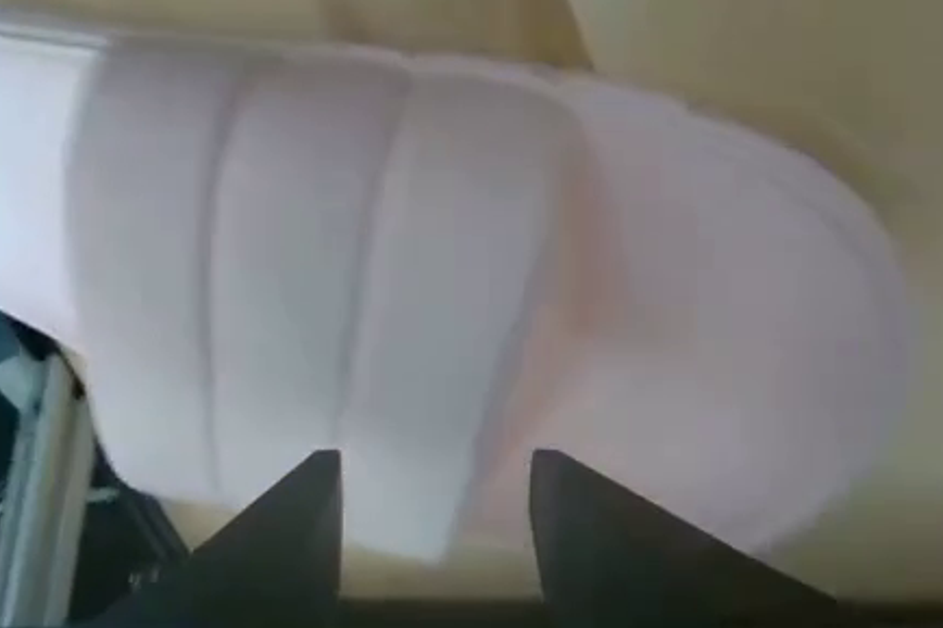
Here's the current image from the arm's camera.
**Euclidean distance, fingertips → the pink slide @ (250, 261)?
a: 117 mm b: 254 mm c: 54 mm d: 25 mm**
c: 54 mm

